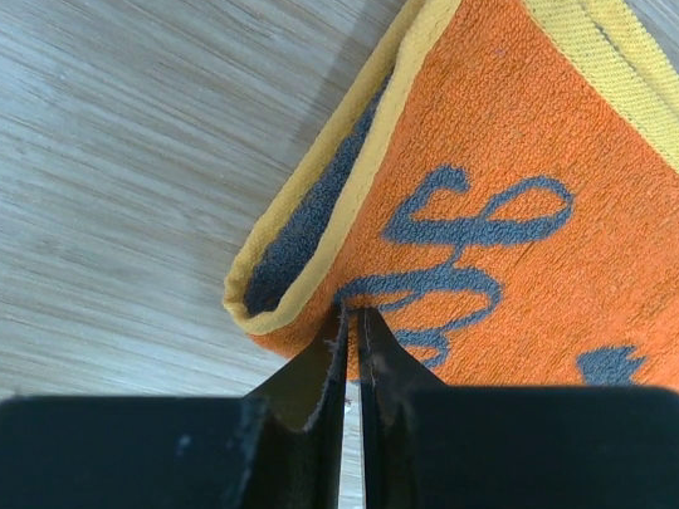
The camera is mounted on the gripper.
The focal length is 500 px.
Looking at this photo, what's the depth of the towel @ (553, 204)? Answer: 14.5cm.
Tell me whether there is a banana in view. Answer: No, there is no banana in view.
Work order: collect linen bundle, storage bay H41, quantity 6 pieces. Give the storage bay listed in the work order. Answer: H41
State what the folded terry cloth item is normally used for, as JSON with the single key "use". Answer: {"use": "drying things"}
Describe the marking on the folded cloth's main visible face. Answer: Dark blue-grey curly, looping shapes
